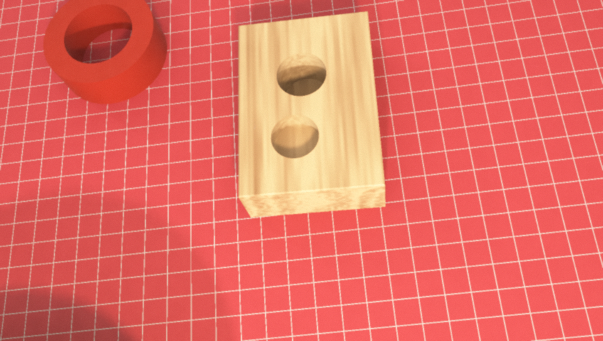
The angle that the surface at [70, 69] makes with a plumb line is 90 degrees.
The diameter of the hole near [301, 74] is 2.0 centimetres.
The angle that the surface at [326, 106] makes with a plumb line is 90 degrees.
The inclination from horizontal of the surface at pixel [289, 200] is 90 degrees.
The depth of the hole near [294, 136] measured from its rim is 0.8 centimetres.
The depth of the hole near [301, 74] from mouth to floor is 2.0 centimetres.
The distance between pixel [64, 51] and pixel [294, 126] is 11.2 centimetres.
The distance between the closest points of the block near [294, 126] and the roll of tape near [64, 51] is 4.0 centimetres.
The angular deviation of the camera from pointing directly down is 24 degrees.
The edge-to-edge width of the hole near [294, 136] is 1.9 centimetres.
